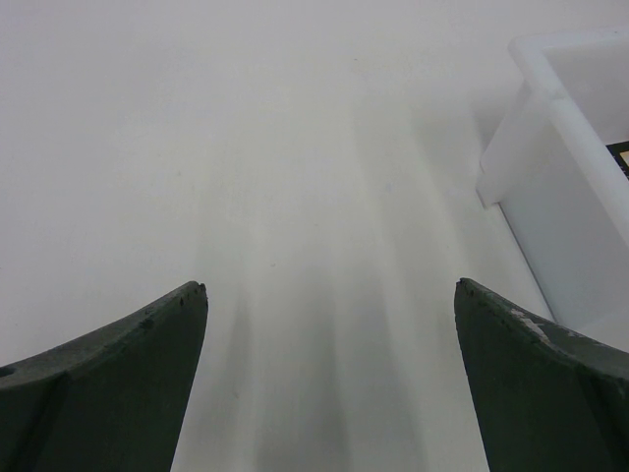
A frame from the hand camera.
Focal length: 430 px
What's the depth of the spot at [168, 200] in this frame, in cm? 23.7 cm
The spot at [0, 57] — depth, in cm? 29.2 cm
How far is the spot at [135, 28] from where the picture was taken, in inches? 12.1 in
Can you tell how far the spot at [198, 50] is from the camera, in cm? 29.7 cm
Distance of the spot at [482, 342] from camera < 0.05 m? no
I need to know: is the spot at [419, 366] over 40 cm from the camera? no
